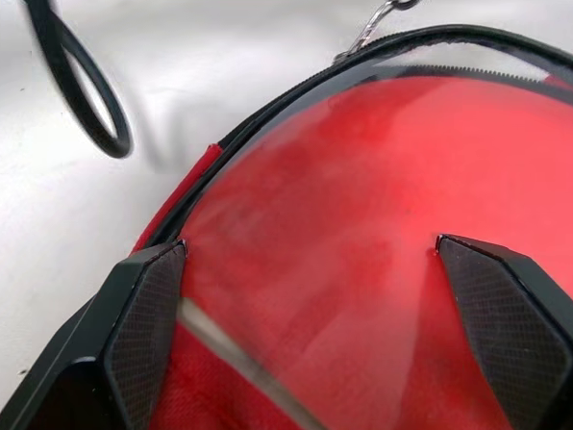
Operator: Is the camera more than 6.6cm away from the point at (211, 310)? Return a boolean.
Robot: True
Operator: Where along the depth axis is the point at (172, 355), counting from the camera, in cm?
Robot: 8.5cm.
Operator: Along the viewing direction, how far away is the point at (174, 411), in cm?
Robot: 7.8cm.
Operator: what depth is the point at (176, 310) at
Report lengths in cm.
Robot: 8.8cm.
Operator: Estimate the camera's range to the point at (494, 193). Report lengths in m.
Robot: 0.110m.
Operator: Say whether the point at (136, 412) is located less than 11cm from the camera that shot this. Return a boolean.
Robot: True
